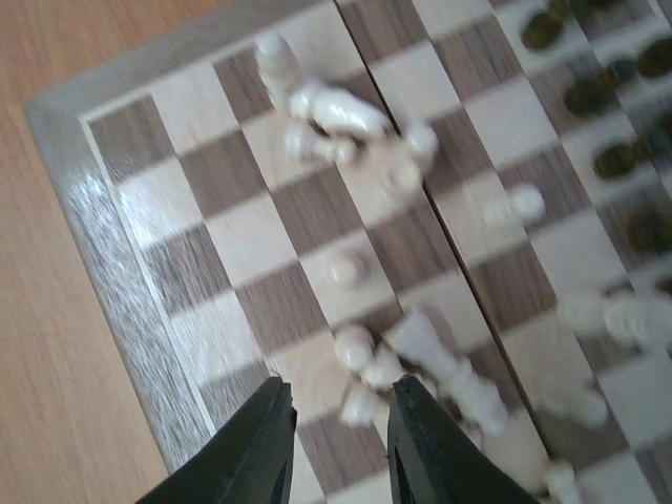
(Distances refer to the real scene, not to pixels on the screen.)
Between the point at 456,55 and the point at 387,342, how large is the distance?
12.1 centimetres

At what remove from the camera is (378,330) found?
166 millimetres

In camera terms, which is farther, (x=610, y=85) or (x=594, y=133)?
(x=594, y=133)

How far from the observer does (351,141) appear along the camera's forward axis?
16.2cm

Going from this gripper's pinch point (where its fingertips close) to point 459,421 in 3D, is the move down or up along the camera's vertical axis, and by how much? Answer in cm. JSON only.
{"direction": "down", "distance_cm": 3.3}

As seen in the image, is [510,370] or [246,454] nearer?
[246,454]

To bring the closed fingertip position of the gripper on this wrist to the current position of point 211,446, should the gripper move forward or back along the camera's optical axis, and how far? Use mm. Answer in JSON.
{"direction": "back", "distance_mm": 36}

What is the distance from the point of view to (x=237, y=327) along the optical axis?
0.168 meters

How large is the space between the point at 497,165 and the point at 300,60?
0.093 m

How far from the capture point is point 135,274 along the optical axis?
17.1cm

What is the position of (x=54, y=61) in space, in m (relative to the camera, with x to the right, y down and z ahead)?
(-0.141, -0.095, 0.203)

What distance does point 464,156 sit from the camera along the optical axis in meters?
0.168

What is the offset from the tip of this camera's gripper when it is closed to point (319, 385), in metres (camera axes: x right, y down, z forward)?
(-0.008, 0.020, 0.070)

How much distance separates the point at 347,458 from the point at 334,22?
18.0 cm

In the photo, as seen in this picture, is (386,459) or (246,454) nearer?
(246,454)

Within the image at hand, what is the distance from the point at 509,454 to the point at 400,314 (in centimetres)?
6.9

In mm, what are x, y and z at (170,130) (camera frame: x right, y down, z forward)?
(-70, -51, 174)

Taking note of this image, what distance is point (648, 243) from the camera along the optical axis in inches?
6.19

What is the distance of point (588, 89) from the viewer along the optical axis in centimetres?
15.5

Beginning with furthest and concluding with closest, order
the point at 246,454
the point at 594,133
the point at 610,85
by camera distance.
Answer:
1. the point at 594,133
2. the point at 610,85
3. the point at 246,454

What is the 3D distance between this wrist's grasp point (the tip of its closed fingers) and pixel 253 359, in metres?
0.080

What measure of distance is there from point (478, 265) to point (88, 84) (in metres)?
0.182

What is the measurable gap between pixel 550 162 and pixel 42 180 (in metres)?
0.234

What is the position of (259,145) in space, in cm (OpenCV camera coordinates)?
(-3.2, -4.4, 17.2)

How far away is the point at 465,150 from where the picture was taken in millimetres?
168

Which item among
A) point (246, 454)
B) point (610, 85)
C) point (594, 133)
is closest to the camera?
point (246, 454)

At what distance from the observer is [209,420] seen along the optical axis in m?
0.167
